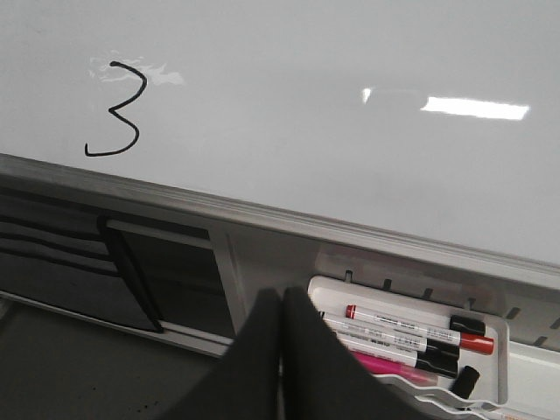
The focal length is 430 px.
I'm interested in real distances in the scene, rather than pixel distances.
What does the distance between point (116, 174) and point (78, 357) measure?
38.69 inches

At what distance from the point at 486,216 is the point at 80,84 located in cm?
33.7

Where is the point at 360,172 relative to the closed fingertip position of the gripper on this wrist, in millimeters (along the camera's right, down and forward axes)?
(57, -53, 203)

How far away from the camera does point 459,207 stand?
1.013ft

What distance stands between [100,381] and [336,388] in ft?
4.017

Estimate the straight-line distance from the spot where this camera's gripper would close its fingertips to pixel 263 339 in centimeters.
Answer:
3.3

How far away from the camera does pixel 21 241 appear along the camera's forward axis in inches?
22.72

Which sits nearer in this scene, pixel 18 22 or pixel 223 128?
pixel 223 128

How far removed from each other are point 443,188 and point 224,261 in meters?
0.259

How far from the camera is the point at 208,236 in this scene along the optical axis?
45.9 cm

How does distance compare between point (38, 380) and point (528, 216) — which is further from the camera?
point (38, 380)

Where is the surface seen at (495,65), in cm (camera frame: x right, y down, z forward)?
(13.7, -8.8, 27.9)

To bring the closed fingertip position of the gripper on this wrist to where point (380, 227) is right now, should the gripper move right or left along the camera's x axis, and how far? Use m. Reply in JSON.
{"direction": "right", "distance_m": 0.073}

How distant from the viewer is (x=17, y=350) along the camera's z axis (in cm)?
117.7

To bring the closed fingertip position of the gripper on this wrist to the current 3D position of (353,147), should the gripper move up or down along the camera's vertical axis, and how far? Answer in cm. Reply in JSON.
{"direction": "up", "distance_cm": 7.1}

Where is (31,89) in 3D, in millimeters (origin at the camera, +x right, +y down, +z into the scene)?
(-220, -97, 376)

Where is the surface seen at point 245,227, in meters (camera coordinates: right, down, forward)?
(-0.032, 0.023, 0.359)

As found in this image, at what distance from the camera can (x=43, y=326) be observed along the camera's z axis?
3.991 ft

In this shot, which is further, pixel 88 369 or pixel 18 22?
pixel 88 369

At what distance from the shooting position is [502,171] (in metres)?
0.295

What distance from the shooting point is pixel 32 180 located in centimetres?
39.3

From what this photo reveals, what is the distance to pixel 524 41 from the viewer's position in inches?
10.70

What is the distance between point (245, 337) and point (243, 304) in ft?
1.575

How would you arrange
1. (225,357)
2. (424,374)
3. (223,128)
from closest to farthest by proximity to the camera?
(225,357), (223,128), (424,374)

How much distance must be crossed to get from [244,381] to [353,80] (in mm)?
266

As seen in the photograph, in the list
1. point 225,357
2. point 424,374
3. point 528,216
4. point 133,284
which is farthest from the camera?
point 133,284

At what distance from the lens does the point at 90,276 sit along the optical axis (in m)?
0.602
